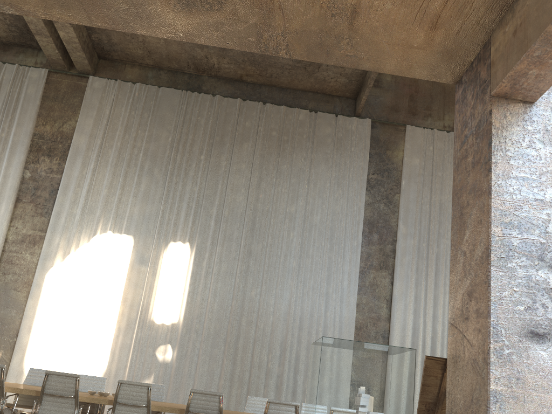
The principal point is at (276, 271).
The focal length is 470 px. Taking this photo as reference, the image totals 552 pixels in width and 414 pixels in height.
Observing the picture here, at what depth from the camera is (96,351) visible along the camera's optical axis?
10.9 metres

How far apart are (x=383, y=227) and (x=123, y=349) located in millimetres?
7130

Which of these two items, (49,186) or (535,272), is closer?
(535,272)

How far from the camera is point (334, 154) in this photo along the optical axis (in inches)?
496

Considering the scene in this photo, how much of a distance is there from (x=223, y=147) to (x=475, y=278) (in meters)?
10.1

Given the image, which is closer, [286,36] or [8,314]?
[286,36]

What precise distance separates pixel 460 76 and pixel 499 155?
1.11m

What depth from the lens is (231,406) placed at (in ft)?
35.5

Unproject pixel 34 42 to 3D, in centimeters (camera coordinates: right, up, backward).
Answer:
(-644, 611, -1266)

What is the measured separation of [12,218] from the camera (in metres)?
11.7

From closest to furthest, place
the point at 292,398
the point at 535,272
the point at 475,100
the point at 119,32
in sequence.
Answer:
1. the point at 535,272
2. the point at 475,100
3. the point at 292,398
4. the point at 119,32

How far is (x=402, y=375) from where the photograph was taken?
52.0m

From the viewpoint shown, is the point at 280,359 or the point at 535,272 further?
the point at 280,359

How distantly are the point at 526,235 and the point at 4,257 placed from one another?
11670 millimetres

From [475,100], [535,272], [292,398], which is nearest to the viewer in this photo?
[535,272]

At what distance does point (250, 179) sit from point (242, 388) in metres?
5.24

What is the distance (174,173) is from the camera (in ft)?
39.8

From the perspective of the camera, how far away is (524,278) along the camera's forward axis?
3.08 metres

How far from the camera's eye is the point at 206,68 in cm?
1282

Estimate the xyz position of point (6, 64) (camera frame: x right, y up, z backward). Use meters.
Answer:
(-7.13, 5.47, -12.55)

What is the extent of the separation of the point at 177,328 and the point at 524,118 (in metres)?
9.19

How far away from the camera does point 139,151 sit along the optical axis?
12.2 m

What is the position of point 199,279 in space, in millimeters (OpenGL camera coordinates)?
(-1854, -205, -11514)
